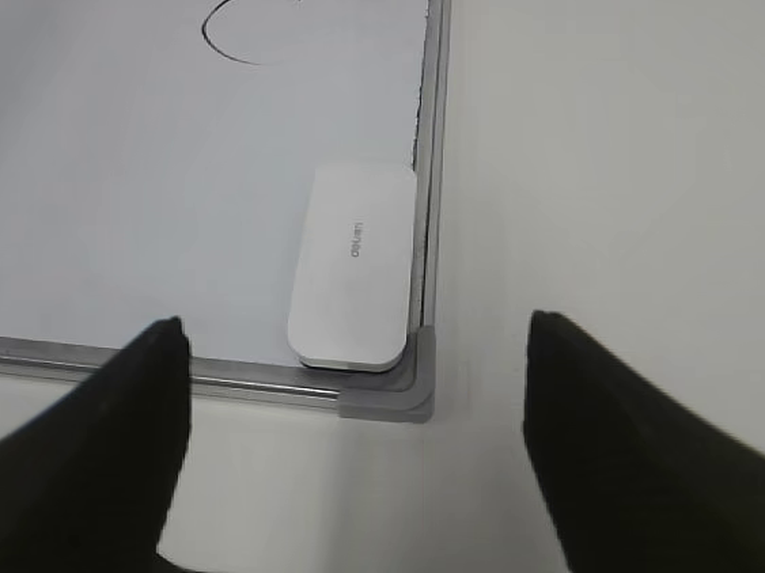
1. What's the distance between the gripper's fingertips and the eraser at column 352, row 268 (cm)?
23.0
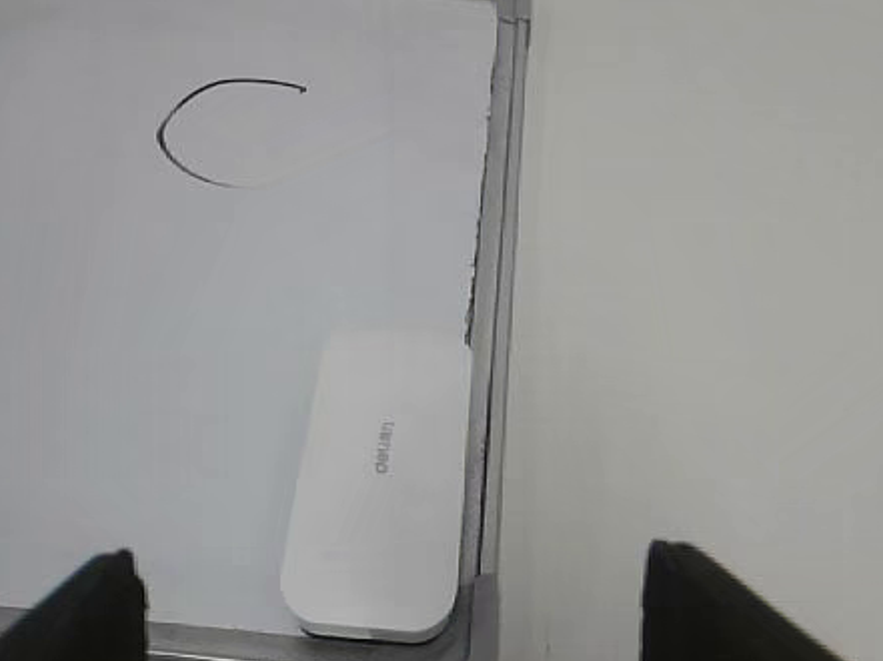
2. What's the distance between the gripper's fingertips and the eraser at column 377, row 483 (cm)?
23.2
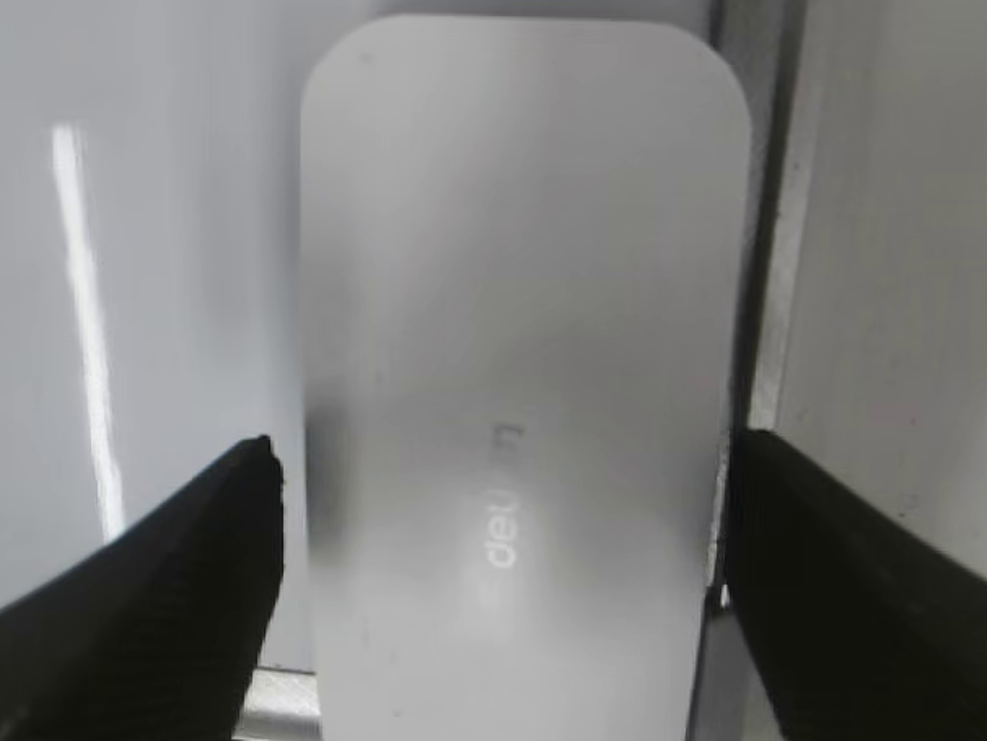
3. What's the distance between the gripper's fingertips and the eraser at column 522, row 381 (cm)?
1.6
